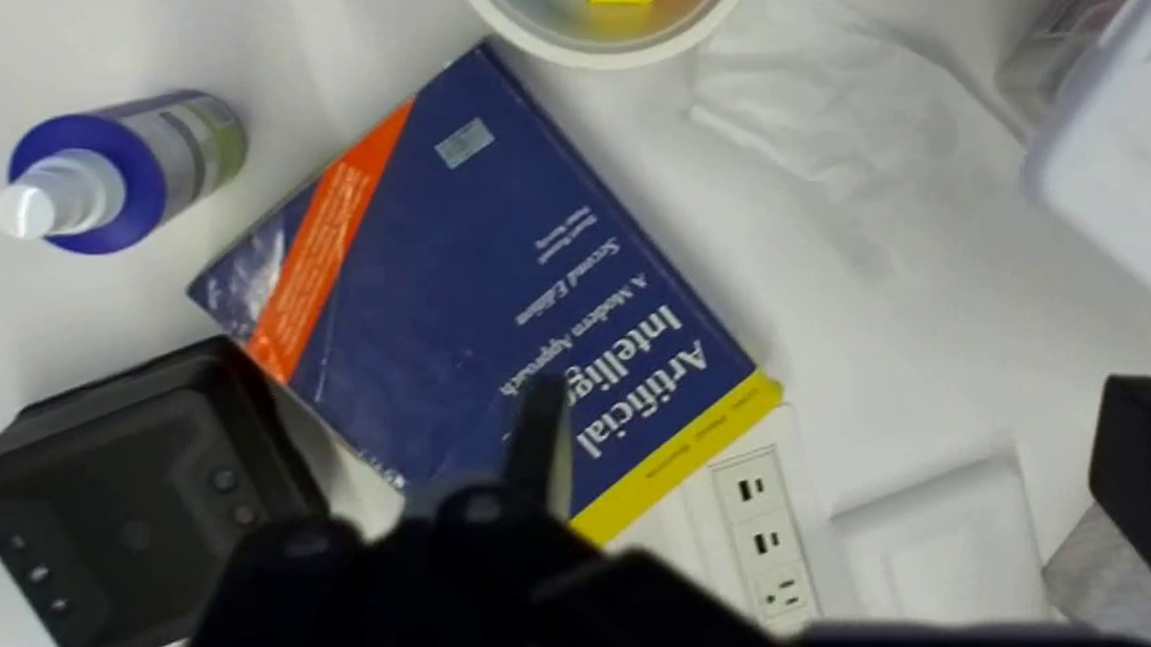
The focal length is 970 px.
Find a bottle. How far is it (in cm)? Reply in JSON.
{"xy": [116, 166], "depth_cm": 35.0}
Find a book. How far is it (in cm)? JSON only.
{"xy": [453, 273], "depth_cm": 48.0}
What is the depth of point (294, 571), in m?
0.102
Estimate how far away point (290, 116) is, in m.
0.492
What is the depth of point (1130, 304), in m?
0.596
